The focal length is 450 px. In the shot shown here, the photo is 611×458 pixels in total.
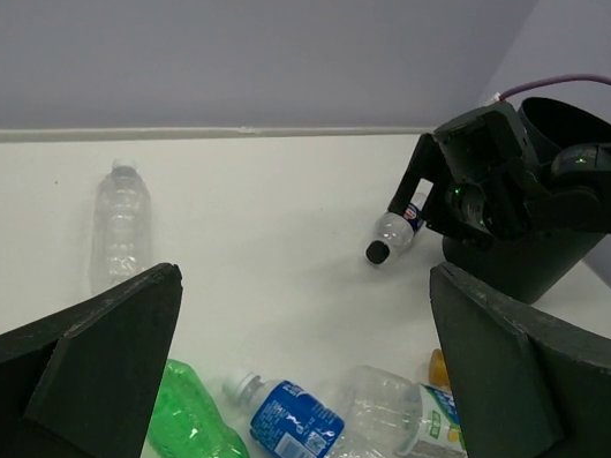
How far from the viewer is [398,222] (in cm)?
62.8

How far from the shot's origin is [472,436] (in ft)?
0.36

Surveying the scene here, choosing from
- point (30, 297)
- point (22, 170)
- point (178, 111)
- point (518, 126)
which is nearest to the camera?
point (518, 126)

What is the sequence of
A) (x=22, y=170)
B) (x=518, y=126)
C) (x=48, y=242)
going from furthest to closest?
(x=22, y=170) > (x=48, y=242) > (x=518, y=126)

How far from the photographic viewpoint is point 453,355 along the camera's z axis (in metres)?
0.12

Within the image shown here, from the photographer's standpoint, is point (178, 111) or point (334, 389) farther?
point (178, 111)

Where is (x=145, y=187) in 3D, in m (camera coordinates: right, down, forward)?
(-0.205, -0.054, 0.586)

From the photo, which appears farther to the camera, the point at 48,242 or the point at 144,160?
the point at 144,160

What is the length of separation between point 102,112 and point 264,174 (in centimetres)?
26.4

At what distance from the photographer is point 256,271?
575mm

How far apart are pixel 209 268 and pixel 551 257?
444mm

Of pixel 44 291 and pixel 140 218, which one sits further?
pixel 140 218

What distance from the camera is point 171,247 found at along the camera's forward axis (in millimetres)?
567

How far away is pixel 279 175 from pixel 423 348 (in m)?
0.35

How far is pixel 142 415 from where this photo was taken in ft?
0.40

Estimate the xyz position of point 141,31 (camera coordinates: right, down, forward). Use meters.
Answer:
(-0.230, -0.276, 0.630)

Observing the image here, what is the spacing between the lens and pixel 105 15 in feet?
1.96

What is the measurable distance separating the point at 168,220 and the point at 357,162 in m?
0.38

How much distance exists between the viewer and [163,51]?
66.2 cm

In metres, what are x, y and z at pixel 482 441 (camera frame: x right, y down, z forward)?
(0.041, 0.049, 0.102)

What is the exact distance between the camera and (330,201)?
72.0cm

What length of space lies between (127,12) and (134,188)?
0.25 meters

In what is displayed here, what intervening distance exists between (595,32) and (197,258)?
79.6cm
